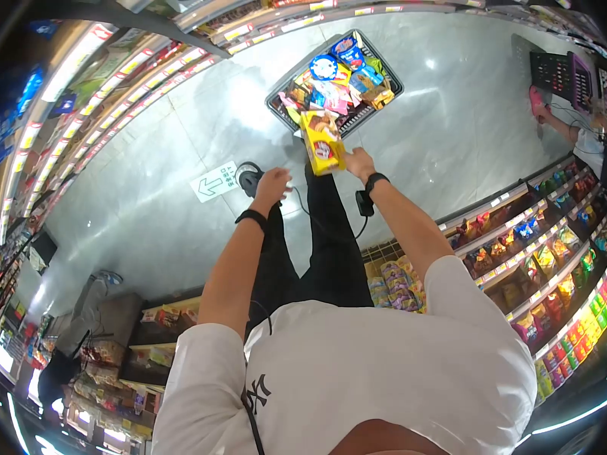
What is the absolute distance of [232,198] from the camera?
1.325m

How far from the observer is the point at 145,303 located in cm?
171.5

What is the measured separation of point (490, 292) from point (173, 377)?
58.46 inches

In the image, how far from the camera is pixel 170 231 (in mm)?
1387

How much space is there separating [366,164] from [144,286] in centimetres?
198.4

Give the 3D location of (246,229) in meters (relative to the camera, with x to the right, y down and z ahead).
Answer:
(-0.102, 0.004, 0.412)

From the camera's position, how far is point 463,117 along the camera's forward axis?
1.024m

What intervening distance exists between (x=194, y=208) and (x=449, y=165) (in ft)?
5.199

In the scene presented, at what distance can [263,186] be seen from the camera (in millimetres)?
545

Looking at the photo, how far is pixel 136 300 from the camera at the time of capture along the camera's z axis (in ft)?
5.351

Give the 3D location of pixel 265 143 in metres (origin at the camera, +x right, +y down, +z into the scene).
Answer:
(-0.193, -0.432, 1.129)

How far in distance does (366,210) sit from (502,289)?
123.8cm

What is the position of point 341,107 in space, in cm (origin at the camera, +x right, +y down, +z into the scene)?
(15.0, -46.5, 81.3)

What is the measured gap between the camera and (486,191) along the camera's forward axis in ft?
4.347

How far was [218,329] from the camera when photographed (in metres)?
0.275

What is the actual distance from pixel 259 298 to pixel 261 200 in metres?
0.280

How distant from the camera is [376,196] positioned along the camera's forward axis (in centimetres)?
49.2

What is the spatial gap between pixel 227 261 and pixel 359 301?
380 mm
